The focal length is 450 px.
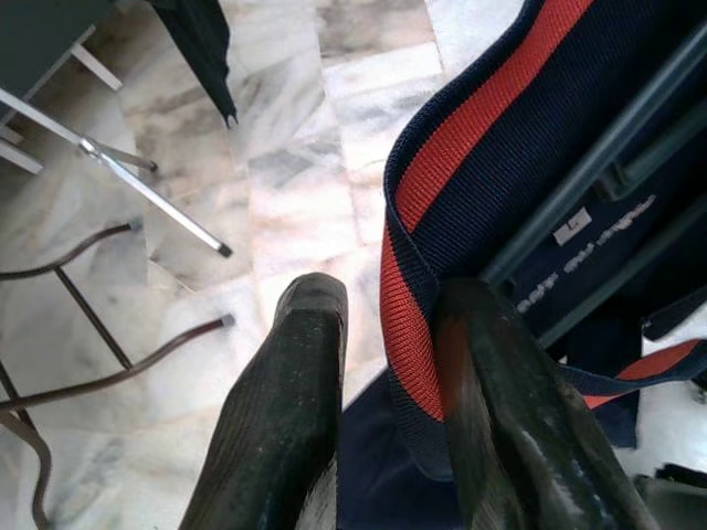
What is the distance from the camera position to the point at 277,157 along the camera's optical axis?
42.08 inches

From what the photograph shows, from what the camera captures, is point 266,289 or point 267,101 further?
point 267,101

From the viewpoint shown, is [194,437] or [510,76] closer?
[510,76]

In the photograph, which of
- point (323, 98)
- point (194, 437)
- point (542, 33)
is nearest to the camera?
point (542, 33)

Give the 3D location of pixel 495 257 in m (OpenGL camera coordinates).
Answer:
(0.031, 0.001, -0.100)

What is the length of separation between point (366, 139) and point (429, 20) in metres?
0.350

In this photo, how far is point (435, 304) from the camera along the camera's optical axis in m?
0.083

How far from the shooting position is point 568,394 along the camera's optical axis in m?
0.061

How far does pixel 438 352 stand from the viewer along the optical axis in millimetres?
83

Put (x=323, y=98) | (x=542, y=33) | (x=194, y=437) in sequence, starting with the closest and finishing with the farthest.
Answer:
(x=542, y=33), (x=194, y=437), (x=323, y=98)

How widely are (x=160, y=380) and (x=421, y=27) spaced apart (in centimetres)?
100.7

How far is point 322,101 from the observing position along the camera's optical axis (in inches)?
42.84

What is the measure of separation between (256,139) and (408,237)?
1.110 meters

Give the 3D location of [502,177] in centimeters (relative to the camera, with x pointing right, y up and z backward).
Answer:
(3.0, 1.8, -9.3)

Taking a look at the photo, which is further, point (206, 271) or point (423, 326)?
point (206, 271)

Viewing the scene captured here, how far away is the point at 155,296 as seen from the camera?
40.70 inches

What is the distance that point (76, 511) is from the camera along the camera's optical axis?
895 mm

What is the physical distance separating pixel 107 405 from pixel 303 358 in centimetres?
109.0

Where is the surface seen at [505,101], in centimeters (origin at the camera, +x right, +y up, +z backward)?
(2.8, 3.1, -8.6)

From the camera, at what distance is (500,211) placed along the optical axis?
0.096 meters

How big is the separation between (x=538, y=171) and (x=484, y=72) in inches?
0.98

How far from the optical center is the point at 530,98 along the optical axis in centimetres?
8.7

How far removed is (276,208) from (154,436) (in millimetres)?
543
